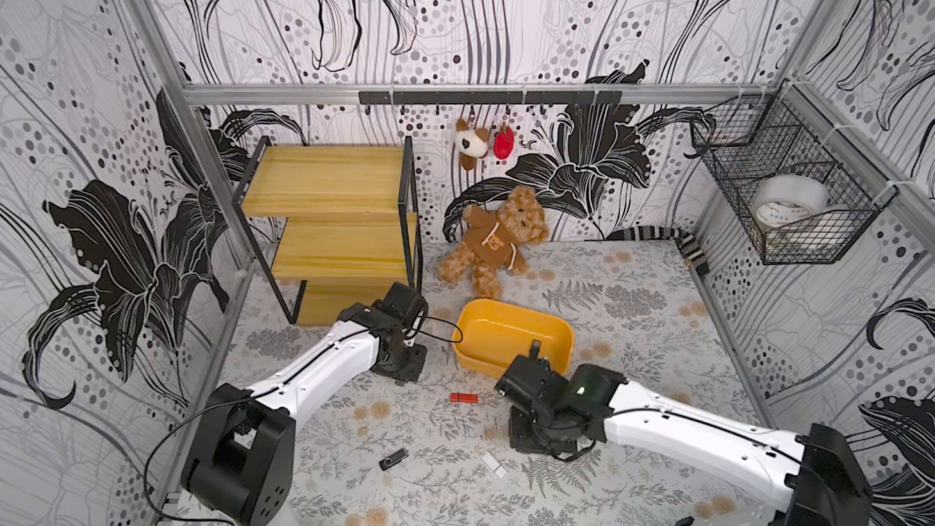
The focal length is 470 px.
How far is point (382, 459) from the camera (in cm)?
87.6
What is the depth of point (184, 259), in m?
0.983
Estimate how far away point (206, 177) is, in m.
1.063
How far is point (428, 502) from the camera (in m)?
0.831
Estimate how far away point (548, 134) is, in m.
1.044
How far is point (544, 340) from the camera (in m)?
1.032
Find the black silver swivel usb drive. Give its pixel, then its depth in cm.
(400, 455), 88.2 cm
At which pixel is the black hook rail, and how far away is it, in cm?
(365, 97), 91.9 cm
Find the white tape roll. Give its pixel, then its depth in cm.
(785, 198), 72.9 cm
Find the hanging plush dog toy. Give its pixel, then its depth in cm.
(472, 144), 96.2 cm
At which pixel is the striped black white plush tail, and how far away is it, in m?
(691, 245), 1.229 m
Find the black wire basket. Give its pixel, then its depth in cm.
(800, 193), 73.5 cm
